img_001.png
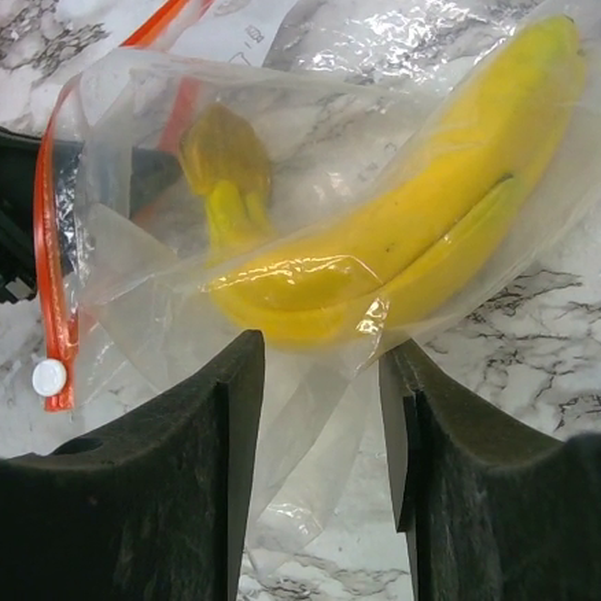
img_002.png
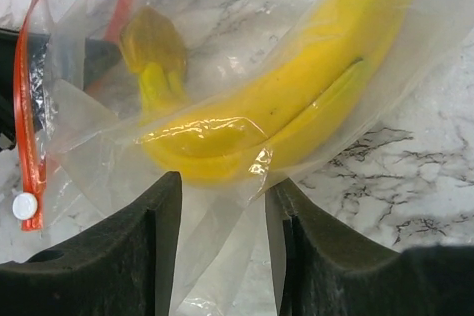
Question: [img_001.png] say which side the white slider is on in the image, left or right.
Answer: Left

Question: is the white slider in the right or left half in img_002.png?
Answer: Left

